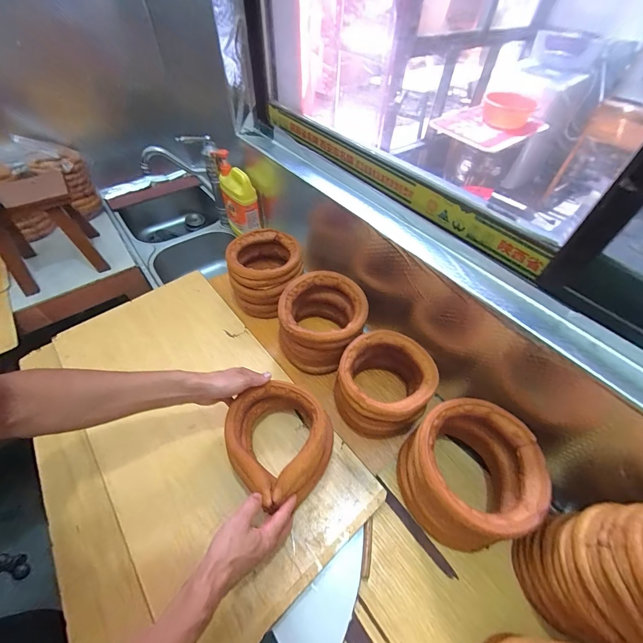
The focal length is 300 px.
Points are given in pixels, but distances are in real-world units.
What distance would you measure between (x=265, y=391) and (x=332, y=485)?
22.5 cm

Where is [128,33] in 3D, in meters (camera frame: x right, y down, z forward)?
(-0.658, -0.985, 1.027)

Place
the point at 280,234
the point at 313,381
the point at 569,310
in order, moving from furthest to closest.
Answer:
1. the point at 280,234
2. the point at 313,381
3. the point at 569,310

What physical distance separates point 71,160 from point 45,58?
38.3 centimetres

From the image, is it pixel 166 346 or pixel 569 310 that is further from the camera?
pixel 166 346

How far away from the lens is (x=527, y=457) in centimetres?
50.1

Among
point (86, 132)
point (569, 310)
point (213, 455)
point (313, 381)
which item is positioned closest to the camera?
point (569, 310)

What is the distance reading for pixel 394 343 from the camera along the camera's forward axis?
65.5cm

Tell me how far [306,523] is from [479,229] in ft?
1.993

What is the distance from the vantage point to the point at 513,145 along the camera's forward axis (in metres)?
2.193

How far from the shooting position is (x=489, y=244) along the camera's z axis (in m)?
0.527

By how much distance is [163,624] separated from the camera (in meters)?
0.326

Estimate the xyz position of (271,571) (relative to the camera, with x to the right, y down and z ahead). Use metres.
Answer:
(-0.085, 0.421, 0.507)

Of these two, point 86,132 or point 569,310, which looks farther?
point 86,132

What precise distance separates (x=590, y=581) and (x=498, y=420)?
22.1 centimetres

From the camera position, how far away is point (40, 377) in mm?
405

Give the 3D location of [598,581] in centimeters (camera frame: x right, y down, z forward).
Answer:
(32.6, 30.6, 35.4)

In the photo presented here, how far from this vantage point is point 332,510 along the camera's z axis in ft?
1.825

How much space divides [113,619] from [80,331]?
64.1 cm

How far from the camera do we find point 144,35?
103.3cm

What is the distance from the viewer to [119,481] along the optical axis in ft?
1.928

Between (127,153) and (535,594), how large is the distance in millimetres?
1829

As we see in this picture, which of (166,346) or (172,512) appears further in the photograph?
(166,346)
